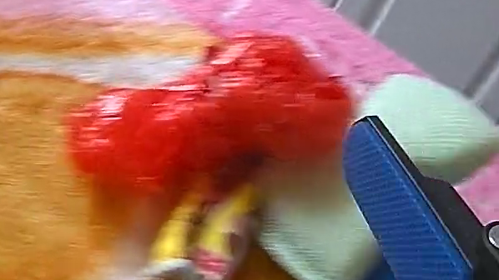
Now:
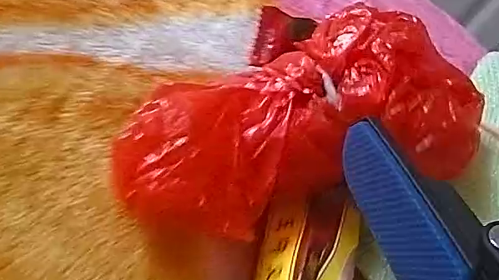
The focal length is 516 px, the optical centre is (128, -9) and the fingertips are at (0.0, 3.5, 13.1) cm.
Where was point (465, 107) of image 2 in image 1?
[329, 102]
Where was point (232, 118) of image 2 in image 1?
[148, 108]
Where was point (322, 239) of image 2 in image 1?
[215, 199]
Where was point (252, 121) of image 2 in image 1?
[163, 110]
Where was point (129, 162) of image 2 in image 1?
[76, 132]
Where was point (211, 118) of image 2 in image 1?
[133, 107]
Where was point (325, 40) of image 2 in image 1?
[220, 56]
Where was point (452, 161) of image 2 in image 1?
[315, 143]
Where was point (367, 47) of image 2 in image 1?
[243, 59]
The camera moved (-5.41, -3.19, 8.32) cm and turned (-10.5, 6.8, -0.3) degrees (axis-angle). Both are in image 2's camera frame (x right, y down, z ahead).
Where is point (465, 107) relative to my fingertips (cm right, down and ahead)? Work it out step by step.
Same point in image 1: (329, 102)
Lens distortion: too large to triangulate
Estimated depth: about 14.9 cm
Right of the camera: about 11.8 cm
Down from the camera: about 4.1 cm
From the fingertips = (right, down, depth) - fingertips = (11.8, 4.1, 14.9) - (0.0, 3.5, 13.1) = (11.8, 0.6, 1.8) cm
Is that point where the fingertips would close? no
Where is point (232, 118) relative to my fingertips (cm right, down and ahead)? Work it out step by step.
Same point in image 1: (148, 108)
Lens distortion: small
Without the rotation = (148, 108) rotated by (10.5, -6.8, 0.3) degrees = (86, 12)
Shift in x = 86 - 232 = -146 px
Pixels from centre = 86 - 128 = -42 px
Depth = (focal length * move right - pixels from centre * move ahead) / shift = (516 * (-5.41) - (-42) * 8.32) / (-146) = (-2791.56 - (-349.44)) / (-146) = -2442.12 / (-146) = 16.7 cm
Right of the camera: about 3.5 cm
Down from the camera: about 4.3 cm
From the fingertips = (right, down, depth) - fingertips = (3.5, 4.3, 16.7) - (0.0, 3.5, 13.1) = (3.5, 0.8, 3.6) cm
Is that point where the fingertips would close? no
